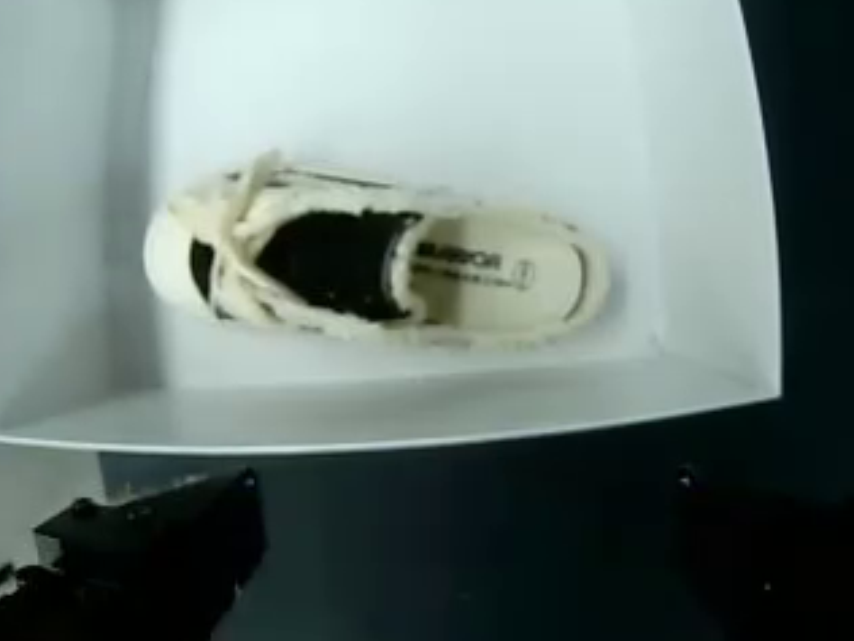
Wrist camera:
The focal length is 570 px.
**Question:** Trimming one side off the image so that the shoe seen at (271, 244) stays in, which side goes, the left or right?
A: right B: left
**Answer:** A

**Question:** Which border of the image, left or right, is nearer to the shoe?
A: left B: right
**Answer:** A

